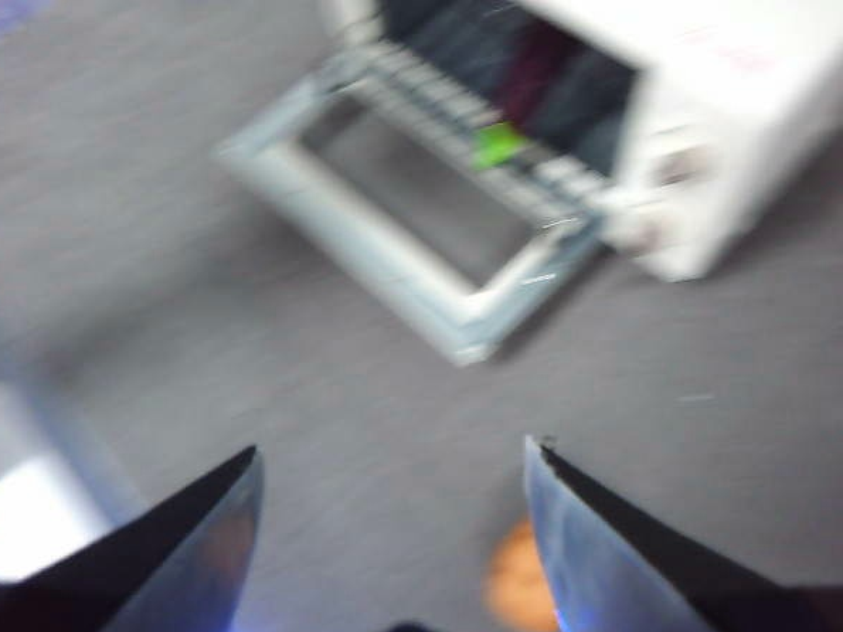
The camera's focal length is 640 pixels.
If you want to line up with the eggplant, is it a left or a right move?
From what I can see, right.
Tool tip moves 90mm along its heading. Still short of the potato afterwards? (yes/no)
yes
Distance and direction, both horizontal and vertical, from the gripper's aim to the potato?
Shift it 73mm right and 205mm down.
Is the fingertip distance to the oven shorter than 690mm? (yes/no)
yes
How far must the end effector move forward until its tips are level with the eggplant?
Approx. 416mm.
